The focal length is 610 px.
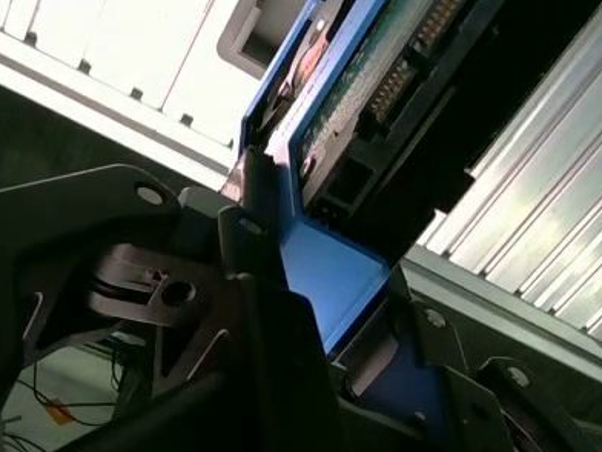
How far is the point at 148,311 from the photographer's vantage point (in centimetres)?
10.7

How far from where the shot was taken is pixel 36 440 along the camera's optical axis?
4.934ft

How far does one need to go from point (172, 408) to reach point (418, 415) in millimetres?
45

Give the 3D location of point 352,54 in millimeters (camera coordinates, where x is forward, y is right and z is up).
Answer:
(154, 12, 42)

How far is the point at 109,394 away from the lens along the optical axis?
1.442 m

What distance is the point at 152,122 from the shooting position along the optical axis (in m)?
0.448

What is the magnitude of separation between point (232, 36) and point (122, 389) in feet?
3.892

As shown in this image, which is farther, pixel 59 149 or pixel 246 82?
pixel 59 149

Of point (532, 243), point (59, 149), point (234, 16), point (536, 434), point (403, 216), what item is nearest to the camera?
point (536, 434)

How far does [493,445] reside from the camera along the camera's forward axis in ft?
0.297

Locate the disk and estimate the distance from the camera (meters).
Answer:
[392,68], 0.124 meters

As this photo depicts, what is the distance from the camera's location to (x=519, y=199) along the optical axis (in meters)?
0.492

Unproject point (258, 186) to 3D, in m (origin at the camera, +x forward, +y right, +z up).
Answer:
(0.144, -0.010, 0.009)

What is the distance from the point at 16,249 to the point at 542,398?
0.099 m

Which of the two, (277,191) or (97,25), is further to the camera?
(97,25)

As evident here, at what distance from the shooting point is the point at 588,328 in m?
0.558

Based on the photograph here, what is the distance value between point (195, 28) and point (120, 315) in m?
0.351

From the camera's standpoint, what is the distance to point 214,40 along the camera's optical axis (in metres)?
0.424
